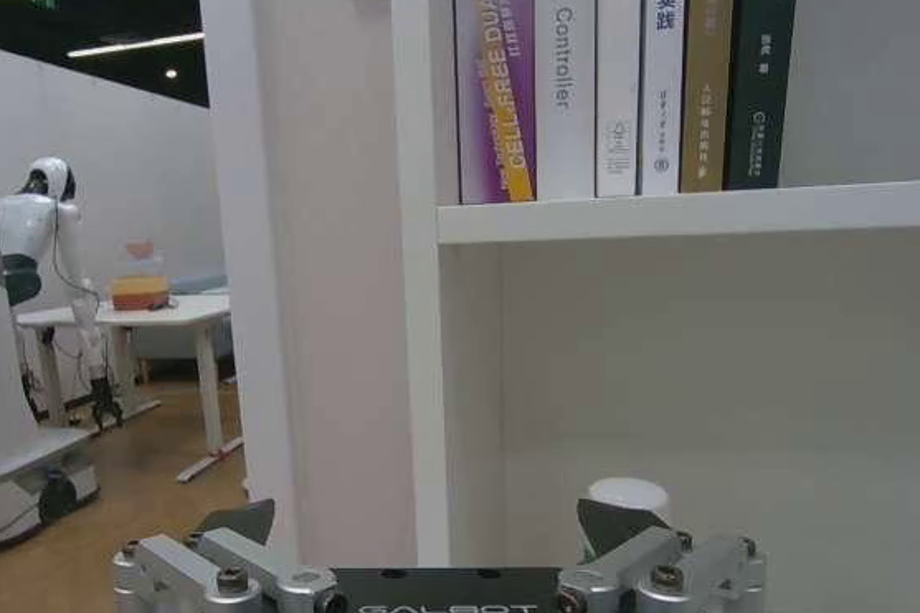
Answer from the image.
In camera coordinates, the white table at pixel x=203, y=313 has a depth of 2971 millimetres.
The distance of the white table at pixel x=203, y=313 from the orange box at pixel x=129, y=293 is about 435 millimetres.
